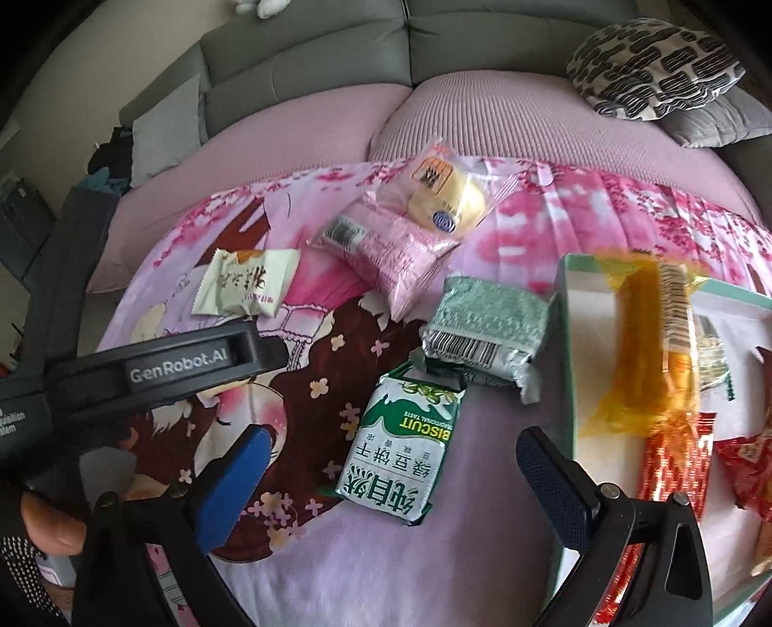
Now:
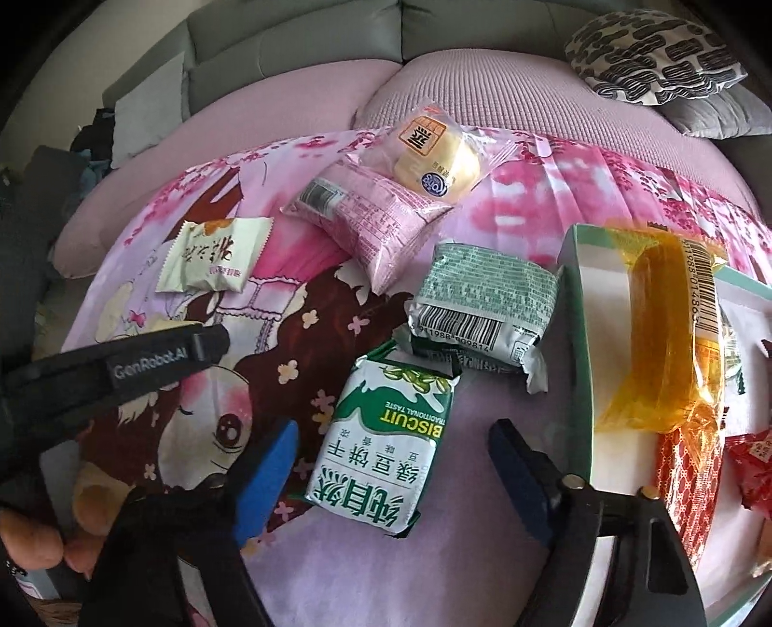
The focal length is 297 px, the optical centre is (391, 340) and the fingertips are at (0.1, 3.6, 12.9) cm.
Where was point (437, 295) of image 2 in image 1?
[446, 323]
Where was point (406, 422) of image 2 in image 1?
[420, 428]
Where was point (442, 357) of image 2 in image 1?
[450, 375]
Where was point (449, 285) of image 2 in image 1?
[456, 314]
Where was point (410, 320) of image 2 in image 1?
[424, 344]
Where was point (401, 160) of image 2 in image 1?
[414, 198]
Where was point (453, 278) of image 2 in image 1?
[459, 308]
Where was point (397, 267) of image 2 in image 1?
[413, 298]
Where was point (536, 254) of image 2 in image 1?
[534, 281]
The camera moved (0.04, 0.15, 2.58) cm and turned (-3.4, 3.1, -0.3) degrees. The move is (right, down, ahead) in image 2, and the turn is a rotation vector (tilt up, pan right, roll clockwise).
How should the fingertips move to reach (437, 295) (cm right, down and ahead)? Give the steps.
In image 1: (446, 323)
Lens distortion: small
Without the rotation = (446, 323) rotated by (3.4, -3.1, 0.3) degrees = (430, 306)
Shift in y = 306 - 295 = 11 px
Pixels from centre = 306 - 340 = -34 px
Depth = (focal length * move down - pixels from centre * move ahead) / shift = (297 * 0.15 - (-34) * 2.58) / 11 = (44.55 - (-87.72)) / 11 = 132.27 / 11 = 12.0 cm
Right of the camera = (x - centre x) * depth / focal length = (437 - 391) * 12.0 / 297 = 1.9 cm
Down from the camera = (y - centre y) * depth / focal length = (295 - 340) * 12.0 / 297 = -1.8 cm
Offset = (right, down, depth) - fingertips = (1.9, -1.8, 12.0) - (0.1, 3.6, 12.9) = (1.8, -5.4, -0.9) cm
Would closing now pinch that exact spot? no
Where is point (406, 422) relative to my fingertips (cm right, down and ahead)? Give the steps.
In image 1: (420, 428)
Lens distortion: too large to triangulate
Depth by eye ≈ 10.3 cm
Right of the camera = (x - centre x) * depth / focal length = (406 - 391) * 10.3 / 297 = 0.5 cm
Down from the camera = (y - centre y) * depth / focal length = (422 - 340) * 10.3 / 297 = 2.8 cm
Offset = (right, down, depth) - fingertips = (0.5, 2.8, 10.3) - (0.1, 3.6, 12.9) = (0.4, -0.8, -2.6) cm
Would closing now pinch that exact spot? maybe
